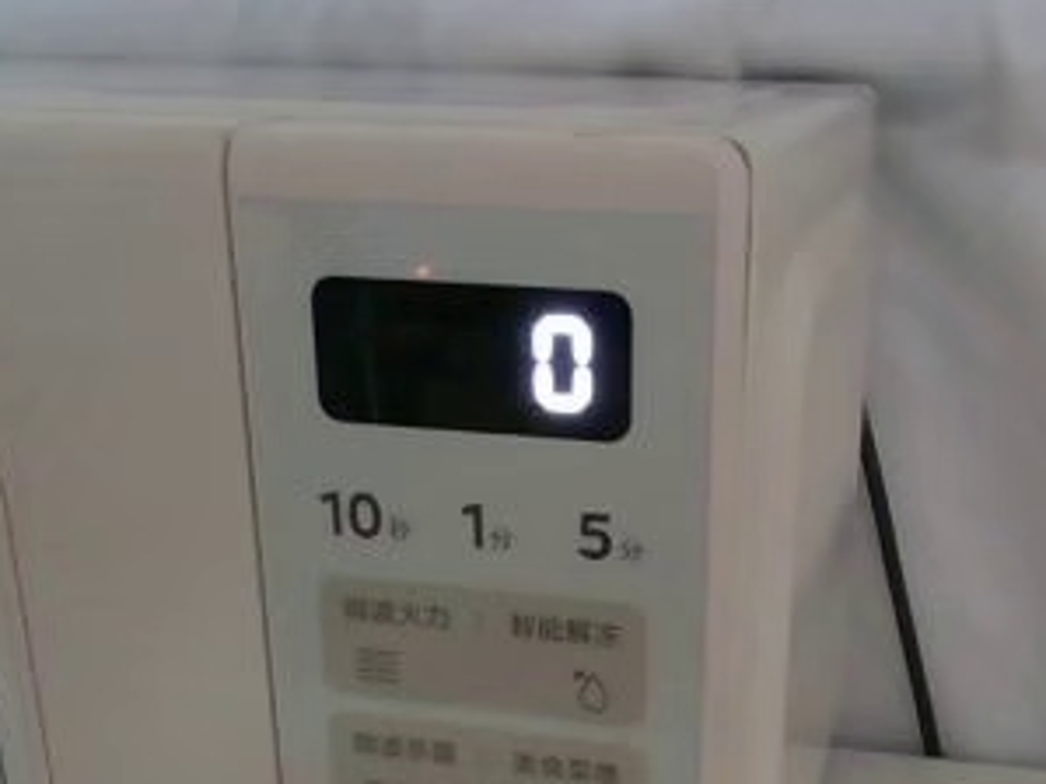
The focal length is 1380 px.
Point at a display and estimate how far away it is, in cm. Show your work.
Pixel: (411, 351)
Edge pixels: (316, 346), (630, 368)
Size in pixels = √((630 - 316)² + (368 - 346)²) = 315 px
Real size ≈ 5.1 cm
Distance = focal length × real size / size in pixels = 1380 × 5.1 / 315 = 22.3 cm
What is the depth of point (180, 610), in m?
0.245
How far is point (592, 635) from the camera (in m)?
0.230
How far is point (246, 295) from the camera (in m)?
0.220
